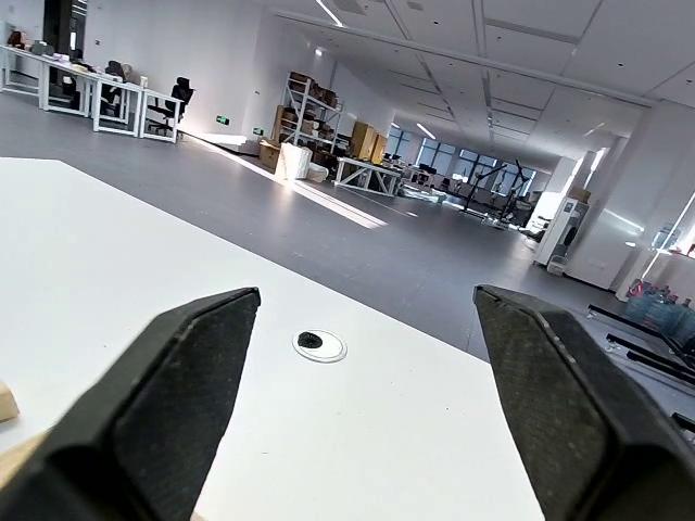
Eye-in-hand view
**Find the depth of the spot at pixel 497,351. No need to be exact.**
3 in

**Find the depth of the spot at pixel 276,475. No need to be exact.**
8 in

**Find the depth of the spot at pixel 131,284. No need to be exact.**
14 in

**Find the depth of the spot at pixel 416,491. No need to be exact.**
9 in

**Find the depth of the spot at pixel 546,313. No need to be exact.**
3 in

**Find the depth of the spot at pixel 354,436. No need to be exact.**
10 in

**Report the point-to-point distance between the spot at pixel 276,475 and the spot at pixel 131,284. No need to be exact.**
10 in

